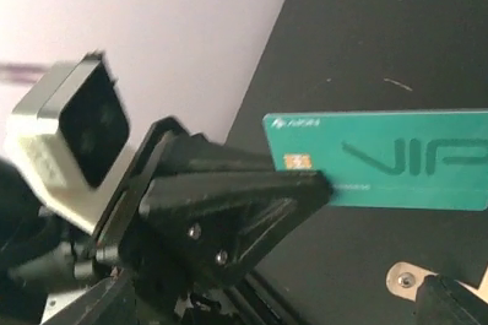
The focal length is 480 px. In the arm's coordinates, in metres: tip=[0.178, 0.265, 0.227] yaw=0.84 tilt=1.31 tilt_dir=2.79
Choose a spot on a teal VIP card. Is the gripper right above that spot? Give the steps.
Teal VIP card: pixel (383, 160)
Where the gripper would land: right of the image
Gap right in the image: about -0.023 m
Gap up in the image: about 0.077 m
Image right, in the arm's axes = (cos(yaw), sin(yaw)) = (cos(0.84), sin(0.84)) = (0.667, 0.745)
Image up, in the arm's axes = (-sin(yaw), cos(yaw)) = (-0.745, 0.667)
Move = gap right * image right + gap up * image up = -0.023 * (0.667, 0.745) + 0.077 * (-0.745, 0.667) = (-0.073, 0.034) m
Goal = tip + move = (0.178, 0.265) + (-0.073, 0.034) = (0.105, 0.299) m
Distance to move = sqrt((-0.073)^2 + 0.034^2) = 0.081 m
Lined up (within 0.02 m)? 0.081 >= 0.02, so no
